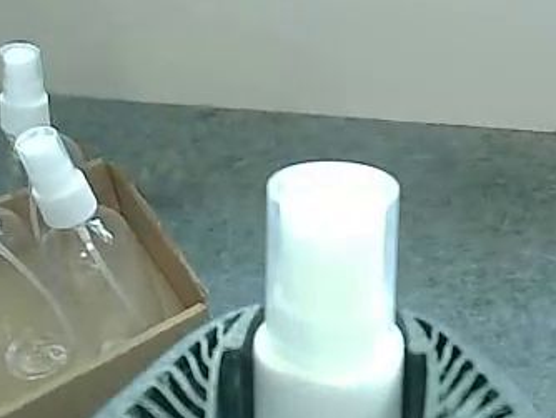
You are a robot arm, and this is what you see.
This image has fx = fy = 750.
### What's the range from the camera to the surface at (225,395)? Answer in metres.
Approximately 0.114 meters

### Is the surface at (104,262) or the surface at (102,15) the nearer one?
The surface at (104,262)

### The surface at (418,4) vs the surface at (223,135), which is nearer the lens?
The surface at (418,4)

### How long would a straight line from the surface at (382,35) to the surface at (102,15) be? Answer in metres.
Approximately 0.214 meters

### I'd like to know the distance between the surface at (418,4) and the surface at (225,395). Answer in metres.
Approximately 0.407 meters

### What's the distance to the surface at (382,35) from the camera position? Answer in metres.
Approximately 0.500 meters

